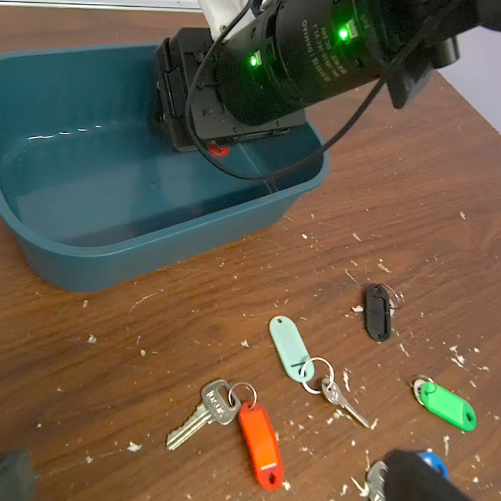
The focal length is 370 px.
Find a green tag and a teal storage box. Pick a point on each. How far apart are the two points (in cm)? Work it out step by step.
Green tag: pixel (444, 403), depth ≈ 28.7 cm
Teal storage box: pixel (109, 205), depth ≈ 29.4 cm
Offset in the image plane ≈ 29.7 cm
Depth offset = 29.4 − 28.7 = 0.7 cm
Straight-line distance = √(offset in the image plane² + depth offset²) = √(29.7² + 0.7²) = 29.7 cm
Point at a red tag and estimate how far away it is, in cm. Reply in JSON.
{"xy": [257, 429], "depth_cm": 23.2}
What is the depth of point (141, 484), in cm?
20.7
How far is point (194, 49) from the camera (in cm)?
22.6
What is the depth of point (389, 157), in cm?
45.7
